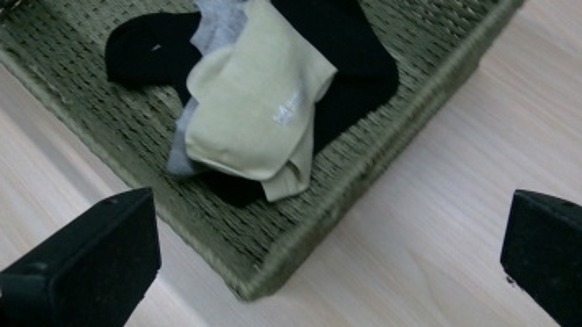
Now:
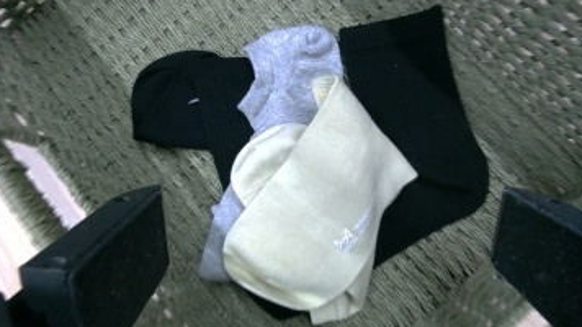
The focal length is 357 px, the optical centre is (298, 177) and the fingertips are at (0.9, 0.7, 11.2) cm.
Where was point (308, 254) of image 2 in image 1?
[253, 129]
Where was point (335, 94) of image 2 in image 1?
[260, 5]
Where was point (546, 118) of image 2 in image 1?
[434, 23]
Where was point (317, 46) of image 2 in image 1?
out of view
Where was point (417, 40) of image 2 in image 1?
out of view
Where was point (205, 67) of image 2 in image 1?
[164, 22]
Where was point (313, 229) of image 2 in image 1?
[254, 109]
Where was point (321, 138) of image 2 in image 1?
[252, 38]
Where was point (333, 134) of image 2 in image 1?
[261, 34]
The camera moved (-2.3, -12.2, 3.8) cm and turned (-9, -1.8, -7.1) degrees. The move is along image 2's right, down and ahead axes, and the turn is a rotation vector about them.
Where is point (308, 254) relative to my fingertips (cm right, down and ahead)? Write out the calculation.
Match in image 1: (253, 129)
Lens distortion: small
Corrected for the turn = (253, 129) rotated by (9, 1.8, 7.1) degrees = (273, 66)
Parallax in y = 66 - 254 = -188 px
Pixels from centre = 66 - 177 = -111 px
Depth = (focal length * move down - pixels from centre * move ahead) / parallax = (357 * (-12.2) - (-111) * 3.8) / (-188) = (-4355.4 - (-421.8)) / (-188) = -3933.6 / (-188) = 20.9 cm
Right of the camera = (x - centre x) * depth / focal length = (308 - 298) * 20.9 / 357 = 0.6 cm
Down from the camera = (y - centre y) * depth / focal length = (254 - 177) * 20.9 / 357 = 4.5 cm
From the fingertips = (right, down, depth) - fingertips = (0.6, 4.5, 20.9) - (0.9, 0.7, 11.2) = (-0.3, 3.8, 9.7) cm
Would the fingertips close on that exact spot? no
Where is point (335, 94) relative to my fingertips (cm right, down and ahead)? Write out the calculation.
Match in image 1: (260, 5)
Lens distortion: small
Corrected for the turn = (260, 5) rotated by (9, 1.8, 7.1) degrees = (295, -73)
Parallax in y = -73 - 94 = -167 px
Pixels from centre = -73 - 177 = -250 px
Depth = (focal length * move down - pixels from centre * move ahead) / parallax = (357 * (-12.2) - (-250) * 3.8) / (-167) = (-4355.4 - (-950)) / (-167) = -3405.4 / (-167) = 20.4 cm
Right of the camera = (x - centre x) * depth / focal length = (335 - 298) * 20.4 / 357 = 2.1 cm
Down from the camera = (y - centre y) * depth / focal length = (94 - 177) * 20.4 / 357 = -4.7 cm
From the fingertips = (right, down, depth) - fingertips = (2.1, -4.7, 20.4) - (0.9, 0.7, 11.2) = (1.2, -5.4, 9.2) cm
Would the fingertips close on that exact spot? no
